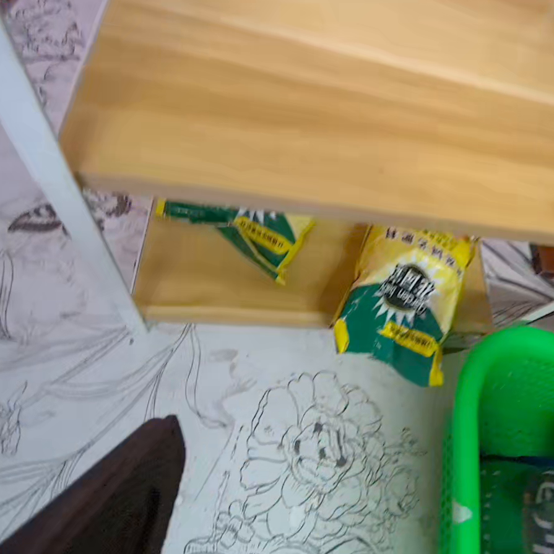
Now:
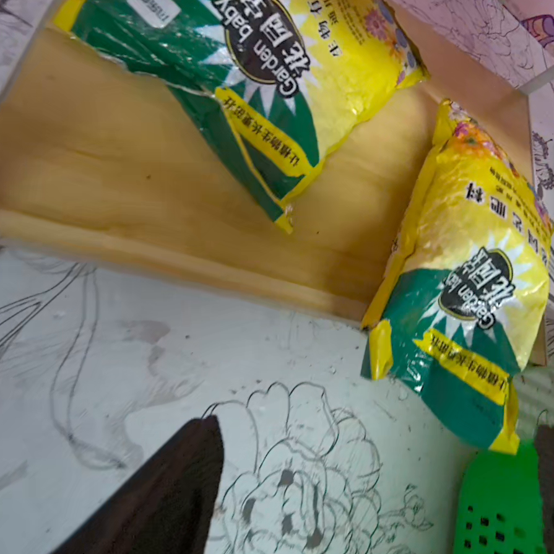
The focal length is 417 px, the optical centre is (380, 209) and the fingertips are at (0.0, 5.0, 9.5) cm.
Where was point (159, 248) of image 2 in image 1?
[222, 307]
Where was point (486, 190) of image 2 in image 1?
[400, 229]
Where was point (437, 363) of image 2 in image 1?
[395, 341]
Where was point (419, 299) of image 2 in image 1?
[363, 303]
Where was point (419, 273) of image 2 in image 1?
[358, 289]
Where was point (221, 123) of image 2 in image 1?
[238, 236]
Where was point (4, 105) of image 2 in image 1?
[144, 257]
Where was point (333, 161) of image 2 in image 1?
[309, 237]
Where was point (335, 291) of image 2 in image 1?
[323, 311]
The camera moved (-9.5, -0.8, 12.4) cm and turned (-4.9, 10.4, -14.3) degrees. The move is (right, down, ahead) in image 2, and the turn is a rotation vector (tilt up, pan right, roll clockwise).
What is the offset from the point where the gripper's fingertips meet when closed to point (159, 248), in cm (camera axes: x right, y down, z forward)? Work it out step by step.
Match in image 1: (222, 307)
Lens distortion: small
Corrected for the turn = (222, 307) rotated by (4.9, -10.4, 14.3) degrees = (114, 223)
Disparity in x = 114 - 159 = -45 px
Pixels from centre = 114 - 380 = -266 px
Depth = (focal length * move right - pixels from centre * move ahead) / disparity = (417 * (-9.5) - (-266) * 12.4) / (-45) = (-3961.5 - (-3298.4)) / (-45) = -663.1 / (-45) = 14.7 cm
Right of the camera = (x - centre x) * depth / focal length = (159 - 380) * 14.7 / 417 = -7.8 cm
Down from the camera = (y - centre y) * depth / focal length = (248 - 209) * 14.7 / 417 = 1.4 cm
From the fingertips = (right, down, depth) - fingertips = (-7.8, 1.4, 14.7) - (0.0, 5.0, 9.5) = (-7.8, -3.6, 5.2) cm
If I closed now, would that point be between the fingertips? no
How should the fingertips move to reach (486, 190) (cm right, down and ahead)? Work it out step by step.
Match in image 1: (400, 229)
Lens distortion: small
Corrected for the turn = (400, 229) rotated by (4.9, -10.4, 14.3) degrees = (324, 188)
Disparity in x = 324 - 486 = -162 px
Pixels from centre = 324 - 380 = -56 px
Depth = (focal length * move right - pixels from centre * move ahead) / disparity = (417 * (-9.5) - (-56) * 12.4) / (-162) = (-3961.5 - (-694.4)) / (-162) = -3267.1 / (-162) = 20.2 cm
Right of the camera = (x - centre x) * depth / focal length = (486 - 380) * 20.2 / 417 = 5.1 cm
Down from the camera = (y - centre y) * depth / focal length = (190 - 209) * 20.2 / 417 = -0.9 cm
From the fingertips = (right, down, depth) - fingertips = (5.1, -0.9, 20.2) - (0.0, 5.0, 9.5) = (5.1, -5.9, 10.7) cm
If I closed now, would that point be between the fingertips? no
